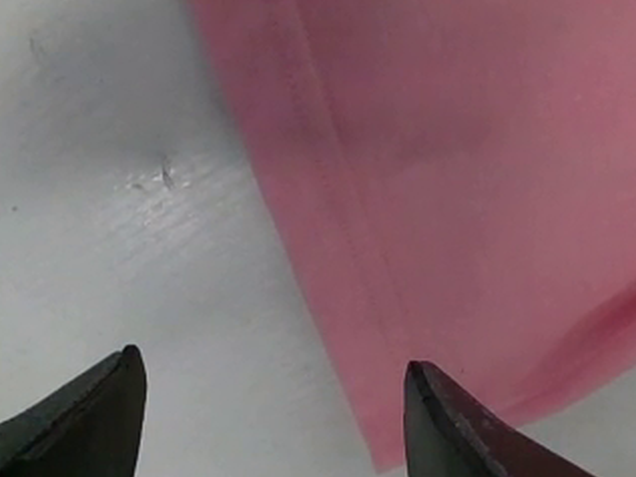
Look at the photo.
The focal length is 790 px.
How far into the scene is the point at [31, 103], counting from the camera in inches?
Answer:
7.0 inches
What's the z-distance of the point at [297, 379] from the camera in inches?
Answer:
8.8 inches
How far into the scene is the point at [251, 9], counting from the camera in inches?
Answer:
6.9 inches
What's the camera's distance to the point at [374, 177] in inches?
Answer:
7.8 inches
Find the real distance, not the image one, between the point at [297, 379] and the point at [31, 103]. (Unit: inches)
Answer:
4.1 inches
Q: distance between the point at [422, 195] and the point at [384, 265] in inches?
Answer:
0.9 inches
From this vantage point, how far off is the point at [422, 195] in inches?
Answer:
7.9 inches
The point at [384, 265]: less than 20 inches from camera? (Y/N)
Answer:
Y
